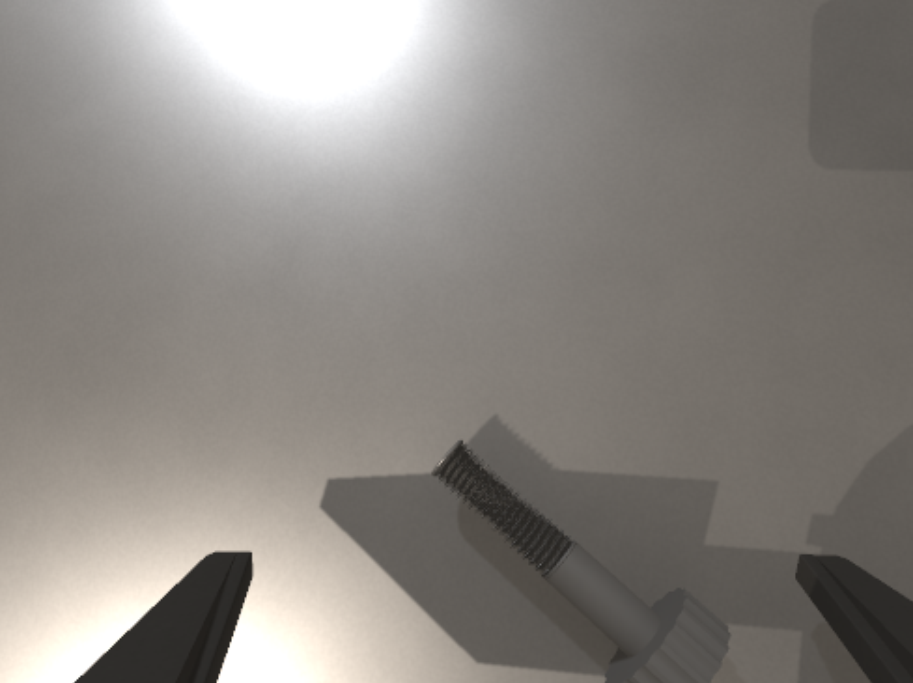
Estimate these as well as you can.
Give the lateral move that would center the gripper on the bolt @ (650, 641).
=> The lateral shift required before the jaws line up with the bolt @ (650, 641) is 1.8 centimetres right.
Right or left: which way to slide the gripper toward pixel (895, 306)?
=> With the gripper as reference, pixel (895, 306) sits to the right.
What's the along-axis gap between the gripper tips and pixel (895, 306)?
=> Depth-wise, along the approach, pixel (895, 306) lies in front of the fingers by 2.7 centimetres.
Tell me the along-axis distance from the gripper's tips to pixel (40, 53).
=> Measured along the approach axis, the fingertips are short of pixel (40, 53) by 7.6 centimetres.
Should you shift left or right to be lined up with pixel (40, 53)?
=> The lateral correction needed for pixel (40, 53) is to the left.
